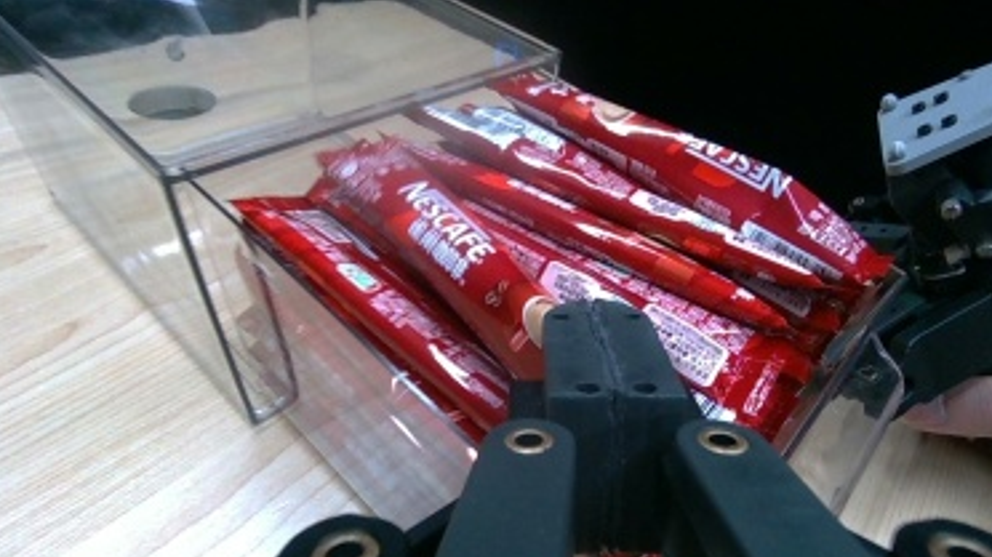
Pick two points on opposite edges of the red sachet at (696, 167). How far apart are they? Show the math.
Actual size ≈ 14.4 cm
Edge pixels: (517, 74), (888, 268)
Size in the image = √((888 − 517)² + (268 − 74)²) = 419 px
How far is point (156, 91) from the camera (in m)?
0.290
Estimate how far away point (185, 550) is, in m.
0.185
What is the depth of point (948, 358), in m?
0.204
